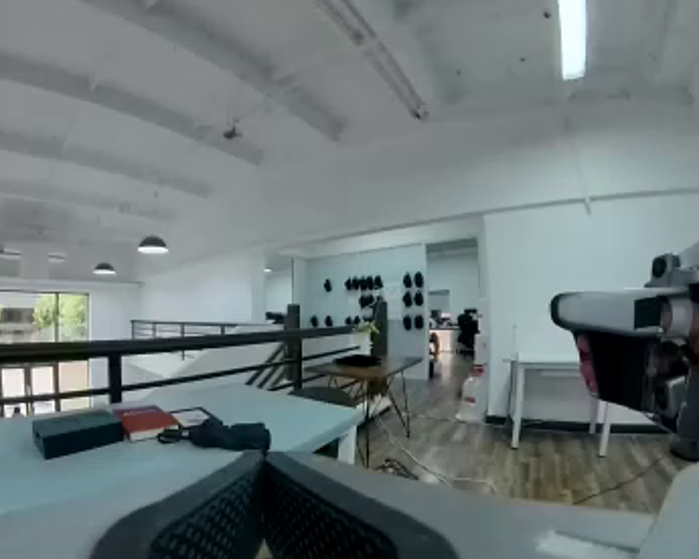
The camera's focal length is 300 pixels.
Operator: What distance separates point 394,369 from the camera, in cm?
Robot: 223.3 cm
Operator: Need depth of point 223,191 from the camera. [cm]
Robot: 529.4 cm
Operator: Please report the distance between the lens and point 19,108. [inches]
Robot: 80.9 in
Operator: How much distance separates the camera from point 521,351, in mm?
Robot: 2911 mm
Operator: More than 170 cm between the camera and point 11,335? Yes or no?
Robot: yes
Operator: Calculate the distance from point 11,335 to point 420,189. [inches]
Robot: 315.8 in
